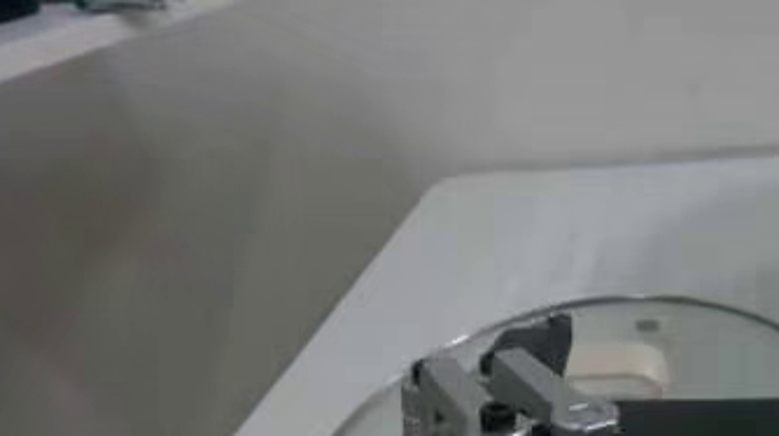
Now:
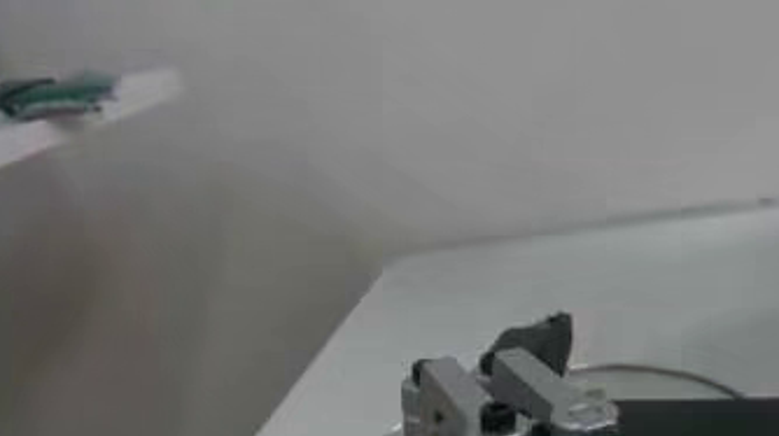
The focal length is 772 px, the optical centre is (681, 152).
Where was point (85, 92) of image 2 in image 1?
out of view
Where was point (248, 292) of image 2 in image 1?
[296, 204]
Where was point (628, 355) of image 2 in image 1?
[681, 289]
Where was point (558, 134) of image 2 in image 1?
[611, 64]
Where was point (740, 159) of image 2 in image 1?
out of view
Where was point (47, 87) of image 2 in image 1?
out of view
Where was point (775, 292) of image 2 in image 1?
out of view
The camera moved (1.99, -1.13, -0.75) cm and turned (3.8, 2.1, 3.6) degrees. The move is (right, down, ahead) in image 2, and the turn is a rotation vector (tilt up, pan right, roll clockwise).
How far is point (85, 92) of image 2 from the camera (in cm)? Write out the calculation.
Same point in image 1: out of view, so can't triangulate
Estimated depth ~ 47.1 cm
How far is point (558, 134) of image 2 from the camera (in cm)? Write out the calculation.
Same point in image 1: (611, 64)
Lens distortion: small
With the camera's turn undone = (611, 64) rotated by (-3.8, -2.1, -3.6) degrees = (579, 121)
Parallax in x = 579 - 558 = 21 px
Pixels from centre = 579 - 681 = -102 px
Depth = (focal length * move right - pixels from centre * move ahead) / parallax = (772 * 1.99 - (-102) * (-0.75)) / 21 = (1536.28 - 76.5) / 21 = 1459.78 / 21 = 69.5 cm
